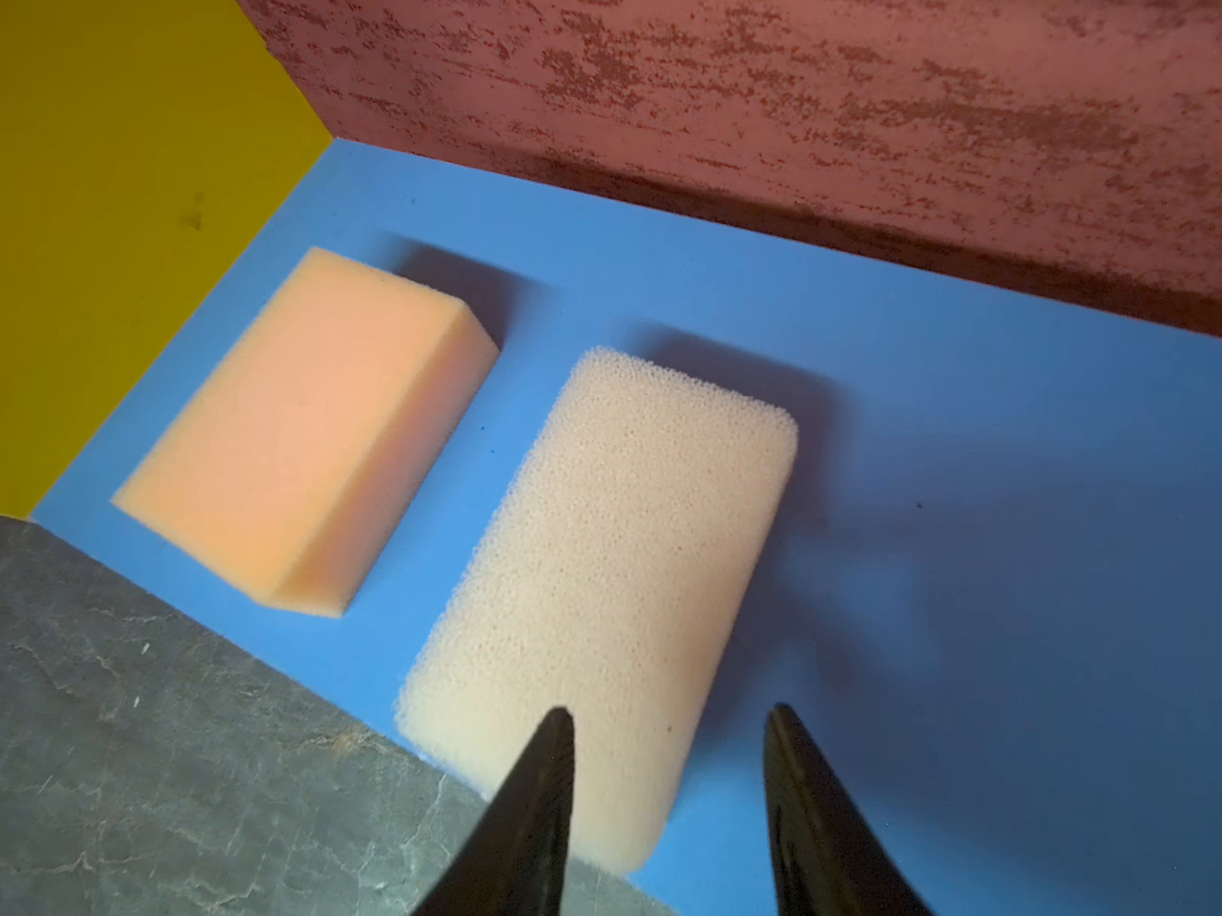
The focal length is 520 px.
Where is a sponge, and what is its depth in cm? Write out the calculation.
Pixel: (594, 605)
Edges: (473, 557), (723, 650)
Size in the image = √((723 - 473)² + (650 - 557)²) = 267 px
Physical size ≈ 6.9 cm
Depth = focal length · physical size / size in the image = 520 · 6.9 / 267 = 13.4 cm
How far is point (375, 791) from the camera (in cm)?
27.7
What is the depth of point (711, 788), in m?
0.135
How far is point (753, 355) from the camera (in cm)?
18.2
